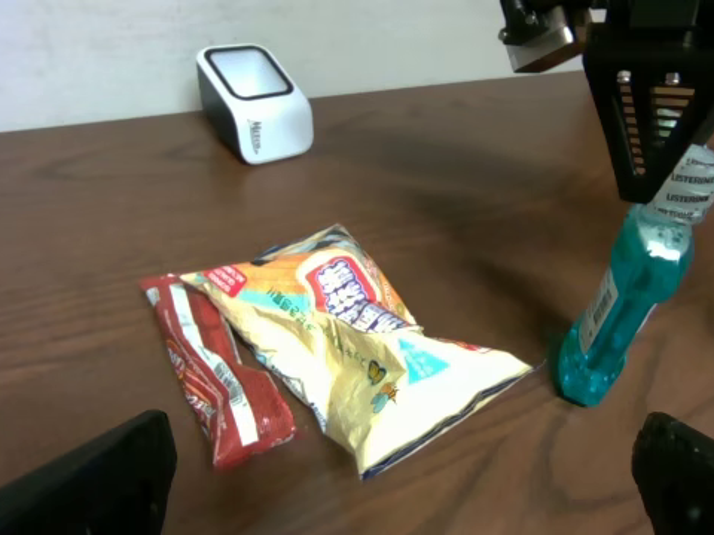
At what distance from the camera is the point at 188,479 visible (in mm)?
266

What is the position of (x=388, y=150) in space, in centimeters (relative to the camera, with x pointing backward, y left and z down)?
(-59.1, -4.0, -14.3)

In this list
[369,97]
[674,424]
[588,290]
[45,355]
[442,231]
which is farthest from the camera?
[369,97]

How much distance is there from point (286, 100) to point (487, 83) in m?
0.461

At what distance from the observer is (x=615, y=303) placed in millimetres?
268

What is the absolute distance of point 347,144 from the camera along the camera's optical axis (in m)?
0.591

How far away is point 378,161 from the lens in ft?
1.863

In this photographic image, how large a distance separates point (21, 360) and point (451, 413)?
0.876 feet

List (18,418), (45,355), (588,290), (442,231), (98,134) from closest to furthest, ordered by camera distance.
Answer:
(18,418) → (45,355) → (588,290) → (442,231) → (98,134)

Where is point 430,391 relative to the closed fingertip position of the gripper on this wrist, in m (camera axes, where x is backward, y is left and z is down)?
(-0.151, -0.030, 0.030)

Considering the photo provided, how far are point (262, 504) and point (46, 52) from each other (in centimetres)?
51.1

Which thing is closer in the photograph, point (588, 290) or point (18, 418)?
point (18, 418)

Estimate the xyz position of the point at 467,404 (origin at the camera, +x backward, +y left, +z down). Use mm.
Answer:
(-282, -66, 82)

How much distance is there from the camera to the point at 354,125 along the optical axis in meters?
0.640

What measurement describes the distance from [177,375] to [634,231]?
286mm

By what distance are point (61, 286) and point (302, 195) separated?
221 millimetres

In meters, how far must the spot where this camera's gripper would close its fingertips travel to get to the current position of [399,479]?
0.198

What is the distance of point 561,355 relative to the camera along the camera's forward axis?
32.3cm

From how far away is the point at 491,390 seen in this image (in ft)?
0.961

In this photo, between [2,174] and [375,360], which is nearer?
[375,360]

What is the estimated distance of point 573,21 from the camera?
243 mm

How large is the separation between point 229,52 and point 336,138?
0.151 metres

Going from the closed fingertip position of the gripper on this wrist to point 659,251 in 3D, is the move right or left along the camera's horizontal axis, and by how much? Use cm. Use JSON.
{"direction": "right", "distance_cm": 15.0}

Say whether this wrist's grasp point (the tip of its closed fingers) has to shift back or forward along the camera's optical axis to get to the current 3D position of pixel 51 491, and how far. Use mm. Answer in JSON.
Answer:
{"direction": "back", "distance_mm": 23}

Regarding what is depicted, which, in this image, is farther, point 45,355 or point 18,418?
point 45,355

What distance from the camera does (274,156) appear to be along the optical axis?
1.754ft

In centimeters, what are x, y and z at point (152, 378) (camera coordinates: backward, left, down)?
(-31.3, 12.7, 6.9)
